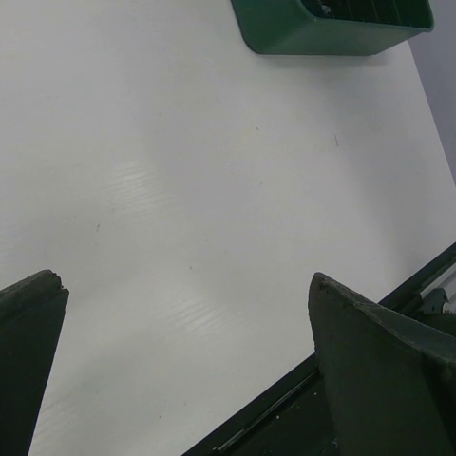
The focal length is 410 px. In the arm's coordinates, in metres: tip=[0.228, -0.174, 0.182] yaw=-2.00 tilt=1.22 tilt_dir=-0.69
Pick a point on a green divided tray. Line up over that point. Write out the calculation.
Green divided tray: at (316, 28)
Where the gripper would land: (51, 305)
Gap right in the picture: about 0.217 m
Gap up in the picture: about 0.281 m
Picture right, in the arm's axes = (cos(yaw), sin(yaw)) = (cos(-2.00), sin(-2.00)) = (-0.416, -0.909)
Picture up, in the arm's axes = (-sin(yaw), cos(yaw)) = (0.909, -0.416)
Move = gap right * picture right + gap up * picture up = 0.217 * (-0.416, -0.909) + 0.281 * (0.909, -0.416) = (0.165, -0.314) m
Goal = tip + move = (0.228, -0.174) + (0.165, -0.314) = (0.393, -0.488) m
Length of the move = sqrt(0.165^2 + (-0.314)^2) = 0.355 m
Already lined up (within 0.02 m)? 0.355 >= 0.02, so no
